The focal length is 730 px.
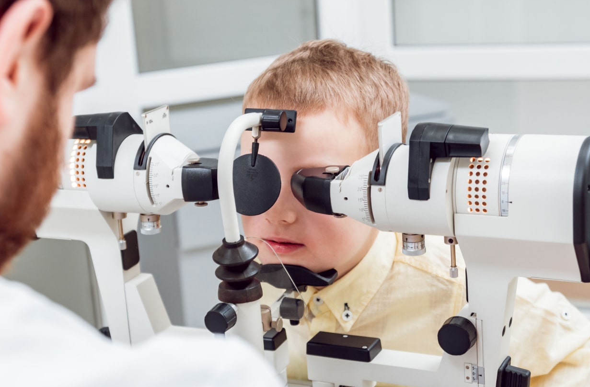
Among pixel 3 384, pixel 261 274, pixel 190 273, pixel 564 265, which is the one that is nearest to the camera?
pixel 3 384

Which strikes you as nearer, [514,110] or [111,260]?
[111,260]

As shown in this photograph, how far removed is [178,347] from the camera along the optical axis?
19.4 inches

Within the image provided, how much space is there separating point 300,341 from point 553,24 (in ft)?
4.86

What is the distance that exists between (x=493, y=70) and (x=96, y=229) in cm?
159

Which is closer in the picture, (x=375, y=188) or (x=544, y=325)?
(x=375, y=188)

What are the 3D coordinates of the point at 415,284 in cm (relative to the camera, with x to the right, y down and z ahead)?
(19, 14, 116)

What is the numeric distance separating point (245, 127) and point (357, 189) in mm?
161

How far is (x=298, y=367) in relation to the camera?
1.21 m

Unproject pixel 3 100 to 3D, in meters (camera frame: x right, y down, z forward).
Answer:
(-0.20, -0.06, 0.50)

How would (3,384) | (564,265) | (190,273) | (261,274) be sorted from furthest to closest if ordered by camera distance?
(190,273), (261,274), (564,265), (3,384)

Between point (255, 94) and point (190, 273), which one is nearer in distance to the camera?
point (255, 94)

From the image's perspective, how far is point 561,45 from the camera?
223cm

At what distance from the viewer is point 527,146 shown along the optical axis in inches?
30.8

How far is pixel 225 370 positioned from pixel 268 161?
18.6 inches

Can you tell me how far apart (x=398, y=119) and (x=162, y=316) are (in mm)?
488

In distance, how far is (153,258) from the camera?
209 cm

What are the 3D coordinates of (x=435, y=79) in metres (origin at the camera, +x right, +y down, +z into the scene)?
(0.46, -0.37, 2.39)

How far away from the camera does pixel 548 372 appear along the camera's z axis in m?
1.05

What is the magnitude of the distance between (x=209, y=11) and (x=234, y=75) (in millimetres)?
200

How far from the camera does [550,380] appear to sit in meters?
1.05

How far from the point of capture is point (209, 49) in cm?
213

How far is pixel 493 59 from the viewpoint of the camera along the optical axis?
227 centimetres
